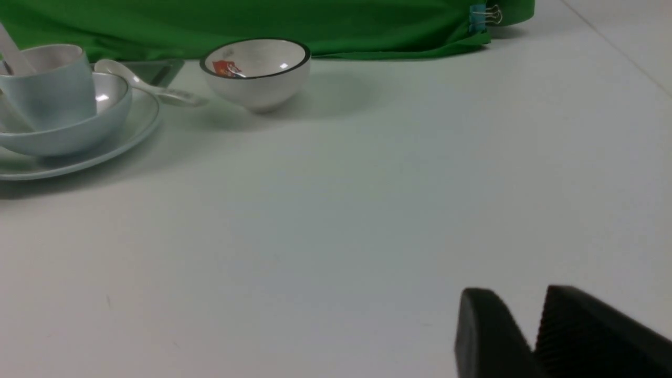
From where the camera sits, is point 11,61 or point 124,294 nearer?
point 124,294

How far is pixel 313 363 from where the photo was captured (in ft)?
0.860

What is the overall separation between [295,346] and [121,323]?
0.357 feet

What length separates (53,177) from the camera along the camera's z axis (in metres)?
0.420

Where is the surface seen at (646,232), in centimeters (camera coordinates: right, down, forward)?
(21.1, 2.4, 33.7)

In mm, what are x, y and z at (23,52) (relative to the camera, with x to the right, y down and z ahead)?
(-286, -129, 423)

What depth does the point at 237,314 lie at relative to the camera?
291 mm

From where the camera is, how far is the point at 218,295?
0.997 feet

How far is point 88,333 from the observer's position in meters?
0.284

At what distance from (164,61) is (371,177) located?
14.70 inches

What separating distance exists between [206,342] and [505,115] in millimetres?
356

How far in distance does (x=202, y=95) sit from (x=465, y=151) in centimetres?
30.2

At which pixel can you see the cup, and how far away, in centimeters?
[50, 90], 39.3 centimeters

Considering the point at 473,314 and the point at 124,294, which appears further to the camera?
the point at 124,294

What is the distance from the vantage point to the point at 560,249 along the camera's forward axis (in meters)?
0.326

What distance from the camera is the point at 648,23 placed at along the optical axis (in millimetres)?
681

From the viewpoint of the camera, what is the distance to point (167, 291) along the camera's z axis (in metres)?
0.309

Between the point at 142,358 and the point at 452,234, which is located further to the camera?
the point at 452,234
